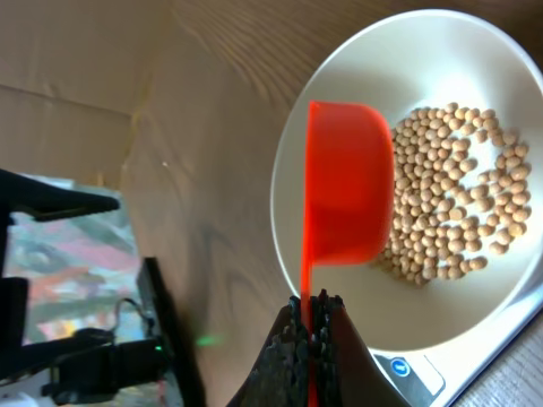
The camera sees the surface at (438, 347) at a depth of 141 mm.
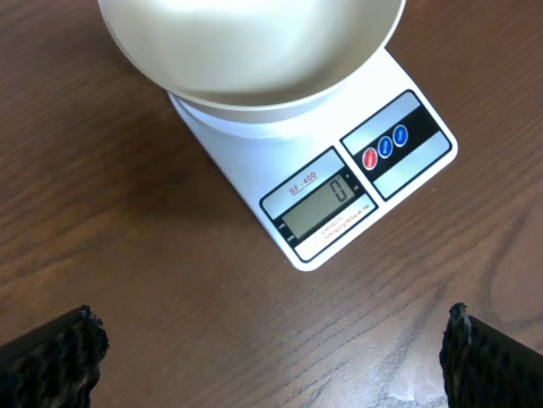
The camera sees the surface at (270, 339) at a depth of 261 mm.
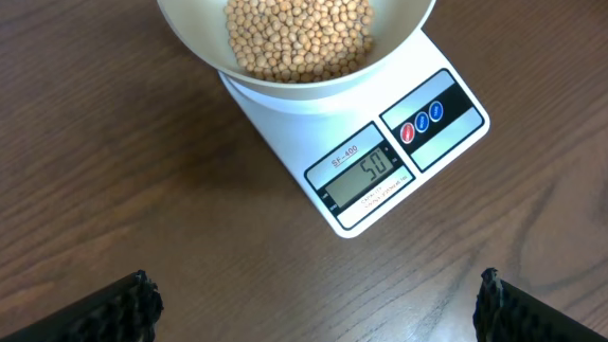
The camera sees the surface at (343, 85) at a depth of 192 mm.
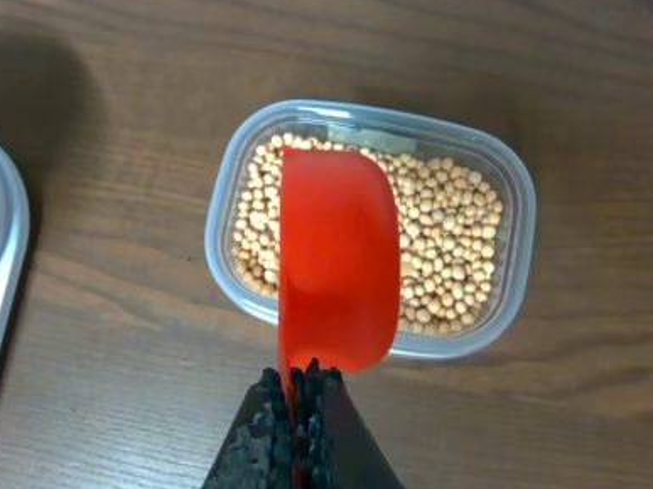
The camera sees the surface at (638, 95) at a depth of 359 mm.
